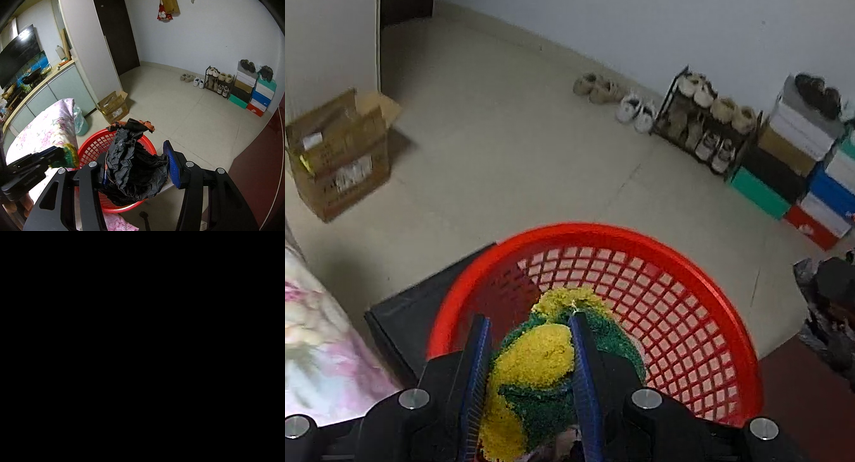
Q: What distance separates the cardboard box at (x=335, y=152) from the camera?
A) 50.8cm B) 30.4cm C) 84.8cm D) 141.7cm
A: C
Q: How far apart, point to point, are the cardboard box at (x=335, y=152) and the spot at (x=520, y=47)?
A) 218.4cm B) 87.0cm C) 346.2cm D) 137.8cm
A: D
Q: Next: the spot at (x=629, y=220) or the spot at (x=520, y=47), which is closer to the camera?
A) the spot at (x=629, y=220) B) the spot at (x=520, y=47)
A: A
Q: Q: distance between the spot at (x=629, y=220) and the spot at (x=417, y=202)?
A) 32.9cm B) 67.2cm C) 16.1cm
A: B
